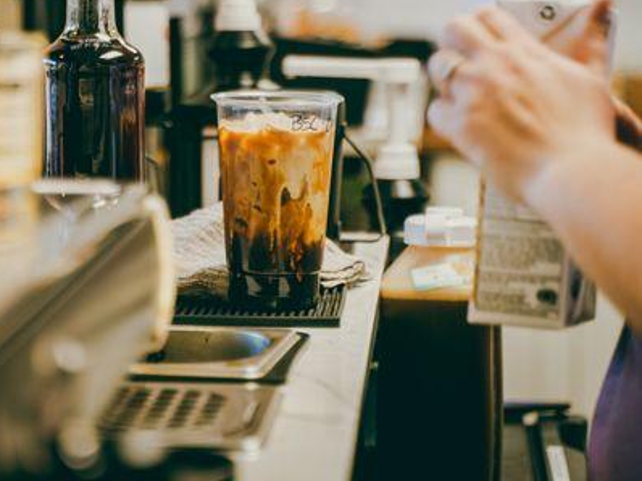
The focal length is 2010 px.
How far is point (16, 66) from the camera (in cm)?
113.2
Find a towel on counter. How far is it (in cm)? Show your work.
Position in the image: (213, 259)
Edges: (175, 247), (370, 271)
Size in the image = √((370 − 175)² + (271 − 247)²) = 196 px
Physical size ≈ 15.6 cm
Depth = focal length × physical size ÷ size in the image = 2010 × 15.6 ÷ 196 = 160.0 cm
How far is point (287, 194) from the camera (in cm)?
148.6
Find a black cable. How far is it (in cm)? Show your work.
Position in the image: (373, 183)
Edges: (347, 133), (386, 233)
Size in the image = √((386 − 347)² + (233 − 133)²) = 107 px
Physical size ≈ 9.6 cm
Depth = focal length × physical size ÷ size in the image = 2010 × 9.6 ÷ 107 = 180.3 cm
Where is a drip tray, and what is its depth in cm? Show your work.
Position in the image: (194, 414)
Edges: (105, 412), (273, 417)
Size in the image = √((273 − 105)² + (417 − 412)²) = 168 px
Physical size ≈ 10.5 cm
Depth = focal length × physical size ÷ size in the image = 2010 × 10.5 ÷ 168 = 125.6 cm
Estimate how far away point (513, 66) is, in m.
1.245
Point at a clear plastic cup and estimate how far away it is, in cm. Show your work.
Position in the image: (276, 192)
Edges: (273, 307), (278, 91)
Size in the image = √((278 − 273)² + (307 − 91)²) = 216 px
Physical size ≈ 16.1 cm
Depth = focal length × physical size ÷ size in the image = 2010 × 16.1 ÷ 216 = 149.8 cm
